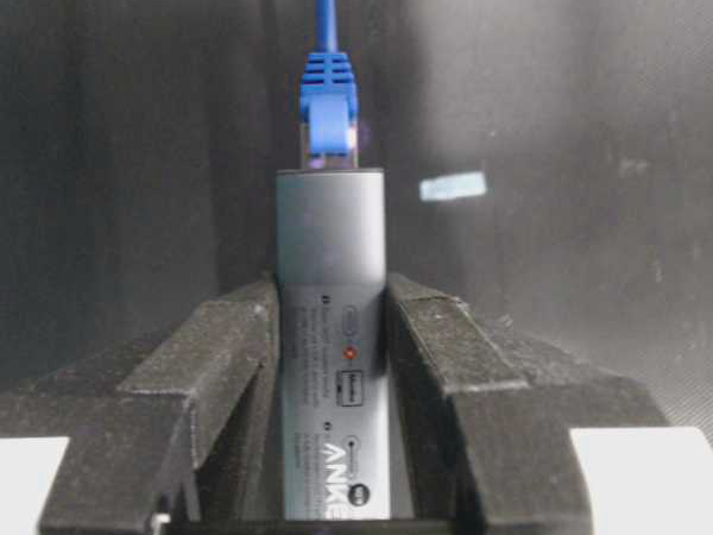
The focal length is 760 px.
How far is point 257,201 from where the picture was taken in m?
0.200

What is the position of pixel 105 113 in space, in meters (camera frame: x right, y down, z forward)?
(-0.068, -0.042, 0.203)

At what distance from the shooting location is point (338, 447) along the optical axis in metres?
0.152

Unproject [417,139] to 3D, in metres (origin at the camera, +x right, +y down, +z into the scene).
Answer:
(0.016, -0.034, 0.199)

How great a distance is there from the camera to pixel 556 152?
0.649 feet

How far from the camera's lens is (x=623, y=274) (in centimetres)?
19.7

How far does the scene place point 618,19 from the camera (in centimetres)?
20.0

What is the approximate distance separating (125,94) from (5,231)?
0.049m

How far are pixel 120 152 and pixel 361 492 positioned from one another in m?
0.112

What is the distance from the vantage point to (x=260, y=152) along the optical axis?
0.199 m

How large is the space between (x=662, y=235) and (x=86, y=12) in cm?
16.4

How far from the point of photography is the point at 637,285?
0.196 metres

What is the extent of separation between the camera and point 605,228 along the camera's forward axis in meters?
0.197

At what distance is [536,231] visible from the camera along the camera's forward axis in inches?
7.76

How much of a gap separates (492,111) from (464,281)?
0.045 m

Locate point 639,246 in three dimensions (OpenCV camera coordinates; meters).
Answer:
(0.074, -0.005, 0.197)

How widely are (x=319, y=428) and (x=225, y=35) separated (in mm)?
110

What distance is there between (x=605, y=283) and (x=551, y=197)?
2.6 cm
